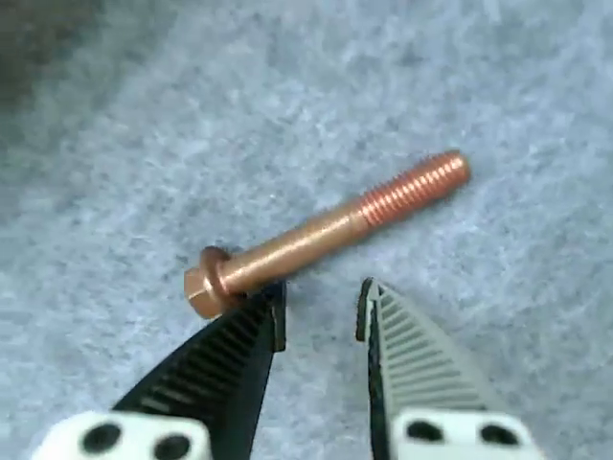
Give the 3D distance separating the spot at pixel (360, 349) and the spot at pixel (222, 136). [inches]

2.9 in

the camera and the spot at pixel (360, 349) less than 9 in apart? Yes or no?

yes

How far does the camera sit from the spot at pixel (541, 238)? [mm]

112 mm

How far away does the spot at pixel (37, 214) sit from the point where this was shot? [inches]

4.3 in

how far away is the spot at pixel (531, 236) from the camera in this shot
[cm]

11.1 cm

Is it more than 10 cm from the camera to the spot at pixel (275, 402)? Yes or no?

yes

